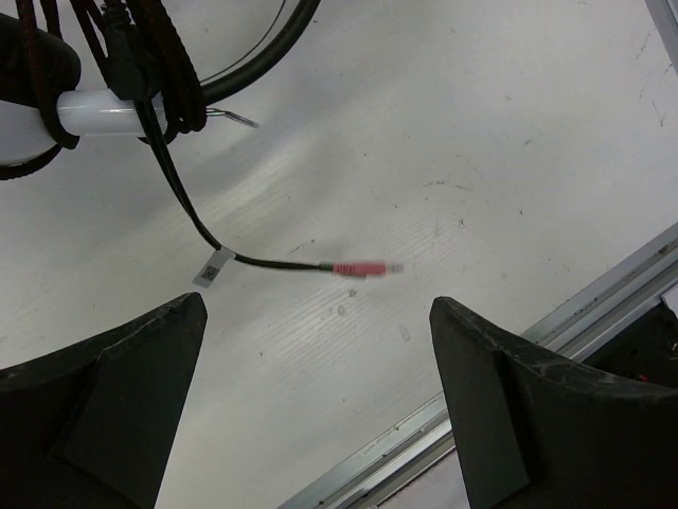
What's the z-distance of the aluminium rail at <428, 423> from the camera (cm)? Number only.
32.7
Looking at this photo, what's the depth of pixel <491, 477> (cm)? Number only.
9.4
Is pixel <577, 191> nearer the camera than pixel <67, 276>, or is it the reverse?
pixel <67, 276>
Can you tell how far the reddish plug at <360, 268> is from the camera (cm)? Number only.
30.6
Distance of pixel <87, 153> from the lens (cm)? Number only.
26.8
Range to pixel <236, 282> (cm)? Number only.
29.1
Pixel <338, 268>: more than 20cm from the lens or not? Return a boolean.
True
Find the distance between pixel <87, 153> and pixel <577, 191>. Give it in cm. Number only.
36.5
